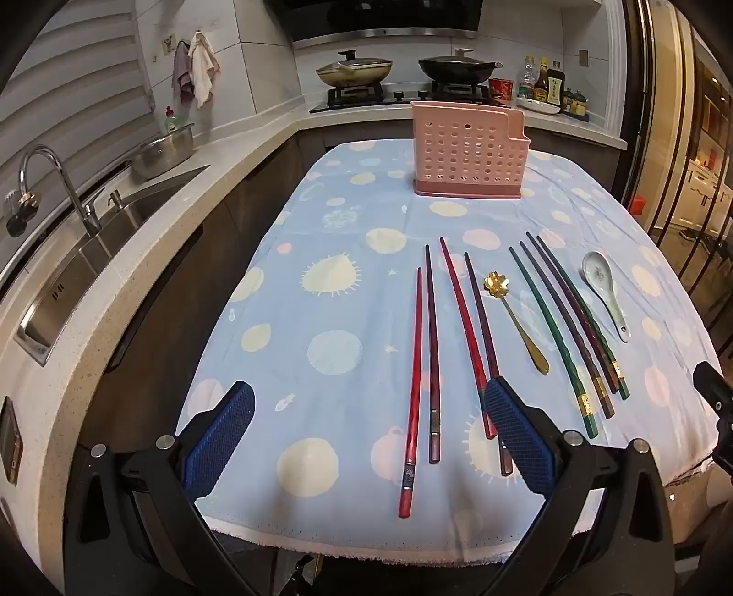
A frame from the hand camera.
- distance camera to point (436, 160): 0.378 metres
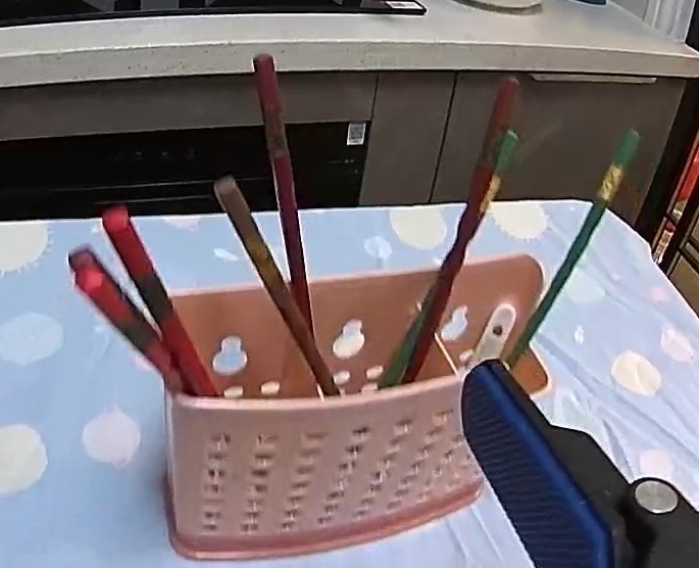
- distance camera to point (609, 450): 0.406 metres
